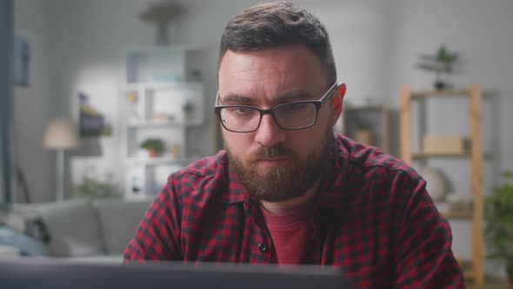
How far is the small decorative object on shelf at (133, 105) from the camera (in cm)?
569.1
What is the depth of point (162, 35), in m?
5.570
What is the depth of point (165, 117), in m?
5.457
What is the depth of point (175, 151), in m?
5.465
